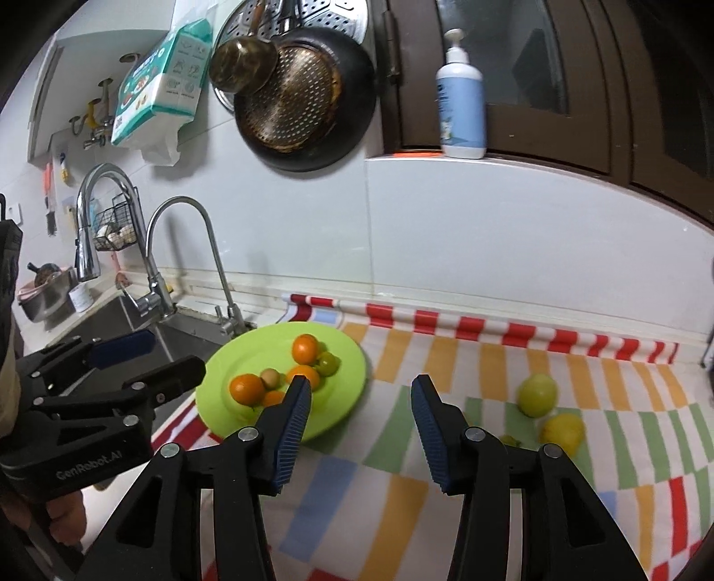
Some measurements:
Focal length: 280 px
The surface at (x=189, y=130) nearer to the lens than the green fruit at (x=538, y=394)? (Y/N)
N
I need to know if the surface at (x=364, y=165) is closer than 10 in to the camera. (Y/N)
N
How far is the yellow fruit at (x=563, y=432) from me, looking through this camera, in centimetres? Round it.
18 cm
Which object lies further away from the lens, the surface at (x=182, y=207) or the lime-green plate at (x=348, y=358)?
the surface at (x=182, y=207)
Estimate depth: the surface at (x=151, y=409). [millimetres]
91 mm
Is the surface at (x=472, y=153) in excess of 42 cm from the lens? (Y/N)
N
